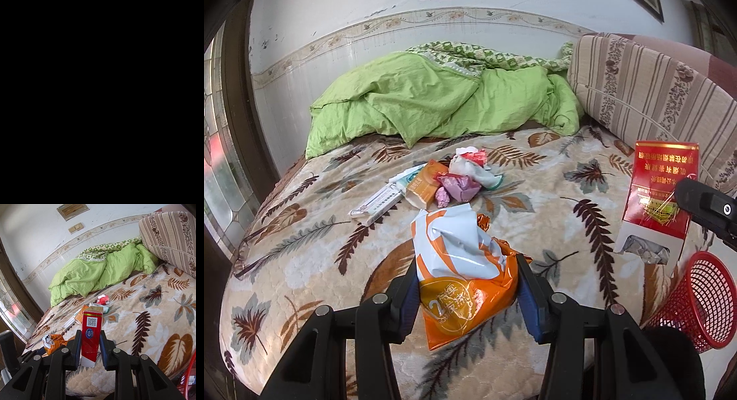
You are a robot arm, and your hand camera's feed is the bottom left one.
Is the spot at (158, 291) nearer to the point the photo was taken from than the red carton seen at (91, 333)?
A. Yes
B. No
B
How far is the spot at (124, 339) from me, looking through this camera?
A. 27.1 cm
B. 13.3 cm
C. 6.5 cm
A
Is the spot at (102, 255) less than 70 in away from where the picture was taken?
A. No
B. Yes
B
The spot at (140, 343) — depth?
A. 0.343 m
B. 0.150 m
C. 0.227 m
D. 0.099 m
C
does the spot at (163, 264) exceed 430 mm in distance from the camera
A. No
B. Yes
B
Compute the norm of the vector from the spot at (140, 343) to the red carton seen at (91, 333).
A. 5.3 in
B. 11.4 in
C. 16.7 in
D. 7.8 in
D
